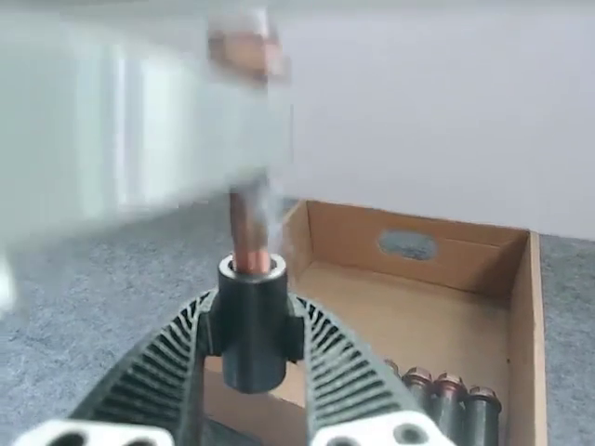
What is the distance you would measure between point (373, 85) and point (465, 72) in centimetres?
8.5

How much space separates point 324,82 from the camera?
0.435 m

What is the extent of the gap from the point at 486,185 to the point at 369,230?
0.141m

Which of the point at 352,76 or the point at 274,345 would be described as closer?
the point at 274,345

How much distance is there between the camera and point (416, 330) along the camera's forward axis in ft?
1.045

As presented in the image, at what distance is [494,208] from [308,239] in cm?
19.5

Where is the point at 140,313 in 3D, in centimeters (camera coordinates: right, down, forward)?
(-14.5, 8.0, 37.4)

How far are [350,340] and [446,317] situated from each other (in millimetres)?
253

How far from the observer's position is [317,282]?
0.375m

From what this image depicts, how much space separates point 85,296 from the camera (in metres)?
0.402

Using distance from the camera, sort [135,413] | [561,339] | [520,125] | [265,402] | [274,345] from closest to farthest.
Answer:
1. [135,413]
2. [274,345]
3. [265,402]
4. [561,339]
5. [520,125]

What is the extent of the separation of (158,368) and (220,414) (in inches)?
7.14

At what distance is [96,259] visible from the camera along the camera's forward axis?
458 mm

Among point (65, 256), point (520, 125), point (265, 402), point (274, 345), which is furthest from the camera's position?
point (65, 256)

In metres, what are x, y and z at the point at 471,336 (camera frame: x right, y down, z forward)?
(0.123, 0.083, 0.309)

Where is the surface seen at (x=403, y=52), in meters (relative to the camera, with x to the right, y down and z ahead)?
(0.092, -0.158, 0.388)

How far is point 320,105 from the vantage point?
1.479 feet

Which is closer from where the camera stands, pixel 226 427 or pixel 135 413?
pixel 135 413

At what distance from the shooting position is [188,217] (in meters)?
0.533

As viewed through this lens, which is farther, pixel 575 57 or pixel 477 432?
pixel 575 57

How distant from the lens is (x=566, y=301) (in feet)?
1.110

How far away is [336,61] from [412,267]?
216 mm

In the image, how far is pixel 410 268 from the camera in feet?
1.202
